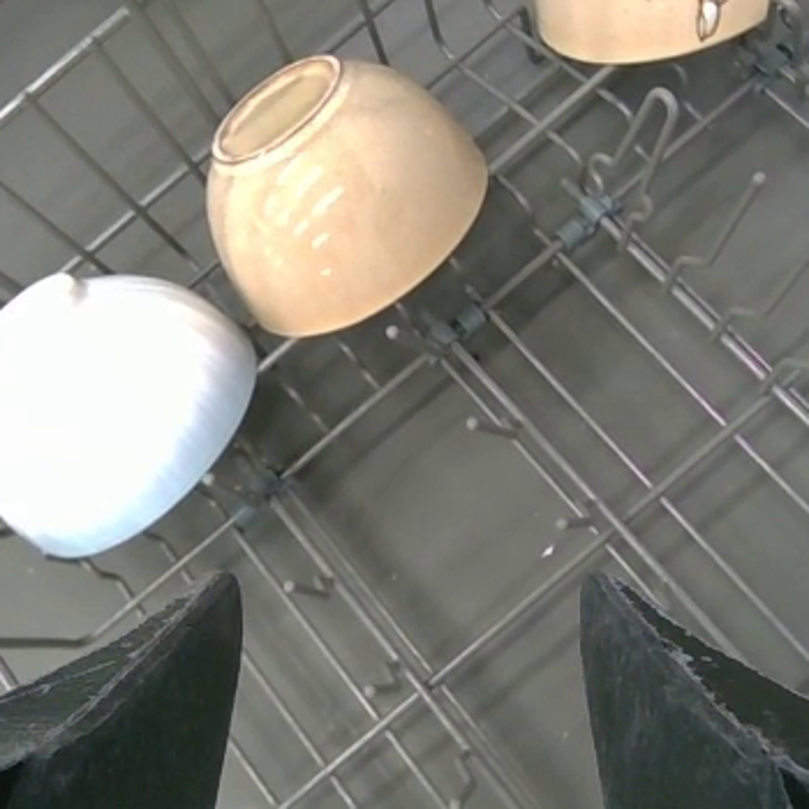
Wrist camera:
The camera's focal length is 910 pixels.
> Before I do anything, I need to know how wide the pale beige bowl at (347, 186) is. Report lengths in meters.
About 0.101 meters, judging by the image.
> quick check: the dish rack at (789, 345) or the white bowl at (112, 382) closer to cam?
Should be the white bowl.
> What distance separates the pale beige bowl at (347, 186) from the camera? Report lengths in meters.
Roughly 0.318 meters.
